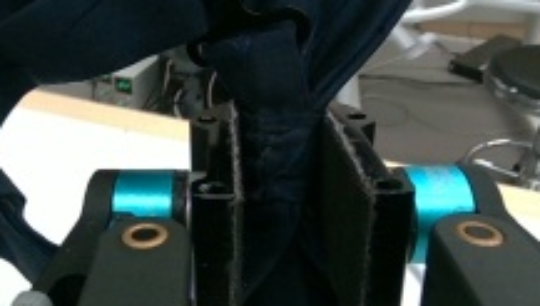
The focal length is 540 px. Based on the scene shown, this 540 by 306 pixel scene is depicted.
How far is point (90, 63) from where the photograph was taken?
0.12 metres

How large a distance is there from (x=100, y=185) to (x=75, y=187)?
14.62 inches

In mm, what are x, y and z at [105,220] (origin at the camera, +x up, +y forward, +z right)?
(-10, 81, -25)

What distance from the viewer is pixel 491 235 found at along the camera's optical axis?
7.4 centimetres

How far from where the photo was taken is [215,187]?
0.09m

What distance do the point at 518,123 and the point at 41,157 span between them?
1.79 meters

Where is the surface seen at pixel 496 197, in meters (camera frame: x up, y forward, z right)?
(-0.007, 0.087, 0.035)

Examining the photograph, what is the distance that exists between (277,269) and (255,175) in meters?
0.02

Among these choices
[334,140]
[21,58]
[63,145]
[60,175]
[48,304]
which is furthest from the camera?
[63,145]

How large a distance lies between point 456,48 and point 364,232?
2.51 m

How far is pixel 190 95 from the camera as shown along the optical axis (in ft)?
5.80

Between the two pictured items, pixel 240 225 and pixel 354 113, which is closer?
pixel 240 225

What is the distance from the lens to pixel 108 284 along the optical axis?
6.1 cm

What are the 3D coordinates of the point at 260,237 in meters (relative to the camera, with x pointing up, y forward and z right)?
(-0.016, 0.106, -0.002)

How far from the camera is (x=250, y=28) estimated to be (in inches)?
4.06

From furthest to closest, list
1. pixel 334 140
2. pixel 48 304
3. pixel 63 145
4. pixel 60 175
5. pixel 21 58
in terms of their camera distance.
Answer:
pixel 63 145 > pixel 60 175 > pixel 21 58 > pixel 334 140 > pixel 48 304

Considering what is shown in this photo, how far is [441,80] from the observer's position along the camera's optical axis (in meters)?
2.19

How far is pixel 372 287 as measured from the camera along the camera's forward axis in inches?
3.37

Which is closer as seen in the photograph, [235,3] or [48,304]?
[48,304]

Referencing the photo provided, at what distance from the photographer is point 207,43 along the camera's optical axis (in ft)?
0.35

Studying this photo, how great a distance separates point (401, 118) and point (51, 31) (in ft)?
6.23
